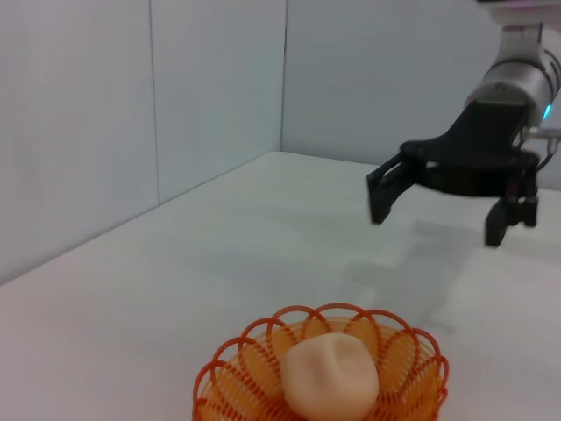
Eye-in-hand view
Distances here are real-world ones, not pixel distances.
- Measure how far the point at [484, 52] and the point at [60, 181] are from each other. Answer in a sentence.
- As the crow flies, the point at [484, 52] to the point at [60, 181] is 65.3 centimeters.
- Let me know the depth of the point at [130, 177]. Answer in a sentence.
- In camera coordinates, the point at [130, 177] has a depth of 64.8 centimeters.
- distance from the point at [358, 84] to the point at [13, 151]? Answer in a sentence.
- The actual distance between the point at [358, 84] and the point at [13, 151] is close to 61.0 centimeters.
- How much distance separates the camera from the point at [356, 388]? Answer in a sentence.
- The distance between the lens and the point at [356, 388] is 32.7 centimeters.
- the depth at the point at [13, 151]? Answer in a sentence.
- The distance between the lens and the point at [13, 151] is 49.1 centimeters.
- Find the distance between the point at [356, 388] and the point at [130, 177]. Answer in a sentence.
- The distance separating the point at [356, 388] and the point at [130, 177] is roughly 42.0 centimeters.
